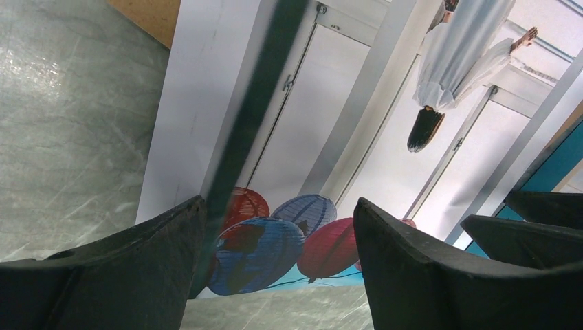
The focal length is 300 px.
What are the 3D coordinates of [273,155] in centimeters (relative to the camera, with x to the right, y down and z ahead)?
(-0.9, -0.6, 15.4)

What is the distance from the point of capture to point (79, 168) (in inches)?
4.74

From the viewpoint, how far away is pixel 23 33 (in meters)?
0.093

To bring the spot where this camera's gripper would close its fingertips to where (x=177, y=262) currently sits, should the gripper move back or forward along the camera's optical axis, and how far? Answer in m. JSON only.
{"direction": "back", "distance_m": 0.037}

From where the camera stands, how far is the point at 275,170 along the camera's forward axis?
0.159 meters

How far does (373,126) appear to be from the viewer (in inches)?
6.57

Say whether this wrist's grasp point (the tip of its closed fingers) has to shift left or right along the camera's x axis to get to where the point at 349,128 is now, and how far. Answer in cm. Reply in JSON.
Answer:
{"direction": "right", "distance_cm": 3.8}

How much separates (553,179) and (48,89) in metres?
0.357

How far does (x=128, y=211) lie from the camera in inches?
5.47

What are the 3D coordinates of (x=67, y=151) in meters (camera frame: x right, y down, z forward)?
(-0.088, -0.006, 0.116)

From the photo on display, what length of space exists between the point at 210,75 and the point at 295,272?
0.498 feet

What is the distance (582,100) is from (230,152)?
291 millimetres

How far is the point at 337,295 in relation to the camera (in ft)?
0.842

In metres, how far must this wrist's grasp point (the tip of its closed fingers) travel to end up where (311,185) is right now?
0.032

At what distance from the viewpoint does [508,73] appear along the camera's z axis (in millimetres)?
188

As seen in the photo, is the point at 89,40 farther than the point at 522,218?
No

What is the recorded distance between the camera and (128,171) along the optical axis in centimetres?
12.9

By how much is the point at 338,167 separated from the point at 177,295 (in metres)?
0.106

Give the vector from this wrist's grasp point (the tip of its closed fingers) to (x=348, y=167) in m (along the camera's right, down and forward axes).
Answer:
(0.041, -0.017, 0.028)

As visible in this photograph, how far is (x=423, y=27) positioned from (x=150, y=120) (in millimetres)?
135

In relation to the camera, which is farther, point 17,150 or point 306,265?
point 306,265

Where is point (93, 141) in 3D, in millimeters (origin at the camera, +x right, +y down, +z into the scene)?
(-79, -10, 117)

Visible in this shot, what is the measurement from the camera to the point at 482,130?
20.8 centimetres

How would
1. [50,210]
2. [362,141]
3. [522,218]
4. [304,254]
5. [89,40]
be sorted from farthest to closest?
[522,218] → [304,254] → [362,141] → [50,210] → [89,40]

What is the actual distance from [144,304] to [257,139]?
0.084m

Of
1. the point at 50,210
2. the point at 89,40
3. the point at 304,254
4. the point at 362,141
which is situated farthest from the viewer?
the point at 304,254
